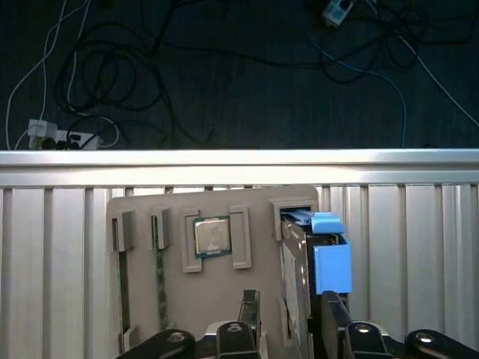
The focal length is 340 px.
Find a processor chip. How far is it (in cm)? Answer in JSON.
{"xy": [212, 230], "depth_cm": 32.1}
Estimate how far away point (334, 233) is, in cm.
18.6
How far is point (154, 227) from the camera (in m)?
0.302
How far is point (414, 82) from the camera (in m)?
1.185
